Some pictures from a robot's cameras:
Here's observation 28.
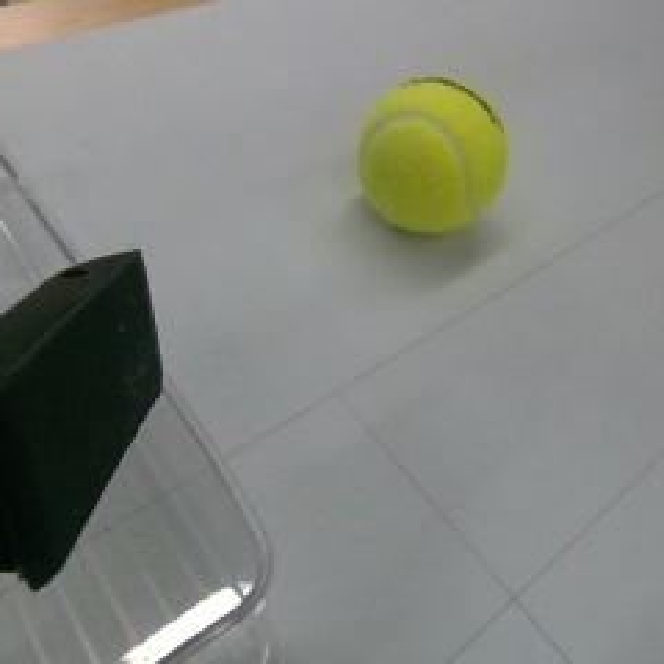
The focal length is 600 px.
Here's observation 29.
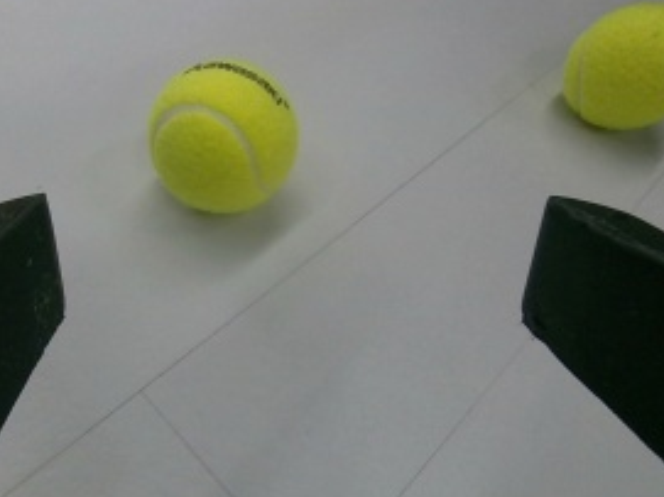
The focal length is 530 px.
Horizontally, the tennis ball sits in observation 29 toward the left.
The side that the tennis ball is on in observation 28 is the right.
